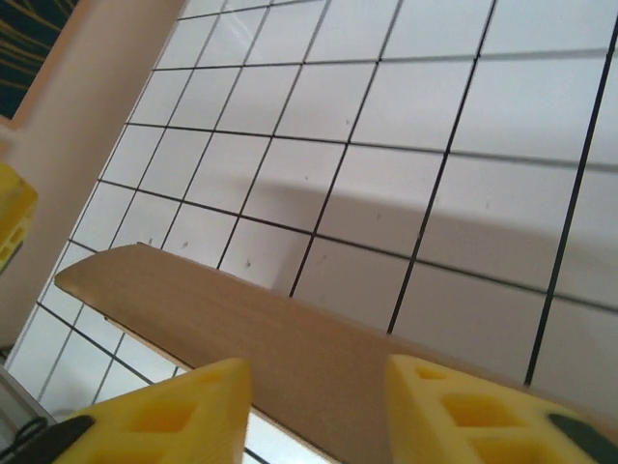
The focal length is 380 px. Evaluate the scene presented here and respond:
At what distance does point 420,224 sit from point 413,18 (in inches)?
9.17

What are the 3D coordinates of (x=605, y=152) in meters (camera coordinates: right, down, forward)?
(0.217, -0.061, 0.275)

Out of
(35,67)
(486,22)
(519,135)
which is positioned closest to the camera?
(519,135)

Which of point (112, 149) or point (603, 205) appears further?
point (112, 149)

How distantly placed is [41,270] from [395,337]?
555 mm

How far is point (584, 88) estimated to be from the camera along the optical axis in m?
0.30

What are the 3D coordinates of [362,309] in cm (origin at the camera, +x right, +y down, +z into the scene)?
(4.5, 6.2, 32.2)

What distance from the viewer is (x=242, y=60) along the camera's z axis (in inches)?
20.24

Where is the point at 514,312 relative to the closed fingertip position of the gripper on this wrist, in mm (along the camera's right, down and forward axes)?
(144, 20, 176)

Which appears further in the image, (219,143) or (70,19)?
(70,19)

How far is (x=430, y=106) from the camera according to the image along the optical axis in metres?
0.36

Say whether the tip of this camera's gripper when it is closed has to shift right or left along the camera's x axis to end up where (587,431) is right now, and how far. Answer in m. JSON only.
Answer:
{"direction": "right", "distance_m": 0.041}

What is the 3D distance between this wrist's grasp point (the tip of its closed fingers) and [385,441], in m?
0.06

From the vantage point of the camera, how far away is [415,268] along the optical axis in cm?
31.3

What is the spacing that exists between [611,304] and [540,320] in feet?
0.14

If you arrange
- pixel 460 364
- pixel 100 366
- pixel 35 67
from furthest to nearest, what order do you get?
1. pixel 35 67
2. pixel 100 366
3. pixel 460 364

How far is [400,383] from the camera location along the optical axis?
3.07 inches

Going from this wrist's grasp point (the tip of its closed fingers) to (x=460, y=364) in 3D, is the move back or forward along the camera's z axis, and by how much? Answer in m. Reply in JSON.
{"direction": "forward", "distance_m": 0.156}

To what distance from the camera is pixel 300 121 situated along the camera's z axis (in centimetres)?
42.7

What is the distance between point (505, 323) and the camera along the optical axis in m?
0.27

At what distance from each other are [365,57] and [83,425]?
428 millimetres

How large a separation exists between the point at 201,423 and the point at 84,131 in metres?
0.66

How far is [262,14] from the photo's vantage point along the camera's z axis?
52.9cm

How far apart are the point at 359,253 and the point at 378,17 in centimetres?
27.5

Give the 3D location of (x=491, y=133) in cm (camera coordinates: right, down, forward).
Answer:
(15.4, -8.6, 32.0)

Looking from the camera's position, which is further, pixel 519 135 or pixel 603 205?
pixel 519 135

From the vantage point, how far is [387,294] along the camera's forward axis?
31.6cm
